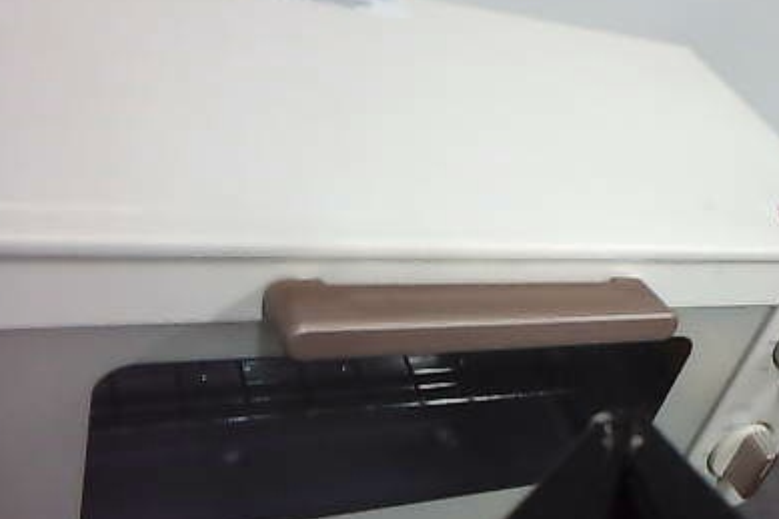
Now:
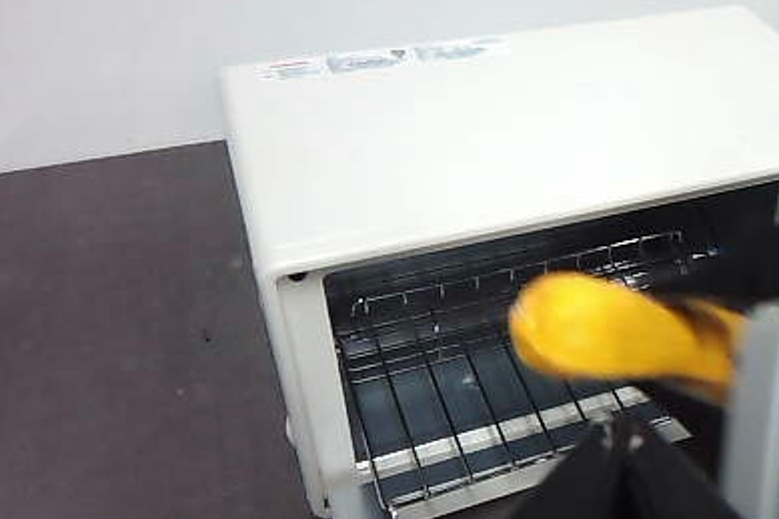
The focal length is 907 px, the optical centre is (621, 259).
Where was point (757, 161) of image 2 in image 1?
[733, 240]
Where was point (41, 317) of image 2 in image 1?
out of view
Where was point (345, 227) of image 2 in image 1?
[102, 197]
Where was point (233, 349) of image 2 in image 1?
out of view
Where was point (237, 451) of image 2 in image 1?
out of view
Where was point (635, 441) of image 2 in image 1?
on the gripper
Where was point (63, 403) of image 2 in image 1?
out of view
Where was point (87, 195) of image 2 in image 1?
out of view
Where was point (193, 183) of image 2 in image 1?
out of view
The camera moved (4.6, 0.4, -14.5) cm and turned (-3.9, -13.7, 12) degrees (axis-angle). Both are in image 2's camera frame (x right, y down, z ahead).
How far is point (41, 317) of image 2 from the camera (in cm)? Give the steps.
Same point in image 1: out of view, so can't triangulate
Estimated depth ≈ 65.0 cm
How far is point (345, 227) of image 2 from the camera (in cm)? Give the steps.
Same point in image 1: (102, 197)
Lens distortion: small
Corrected for the turn = (102, 197) rotated by (3.9, 13.7, -12) degrees = (350, 222)
Disparity in x = 350 - 345 = 5 px, too small to triangulate
Estimated depth ≈ 41.5 cm
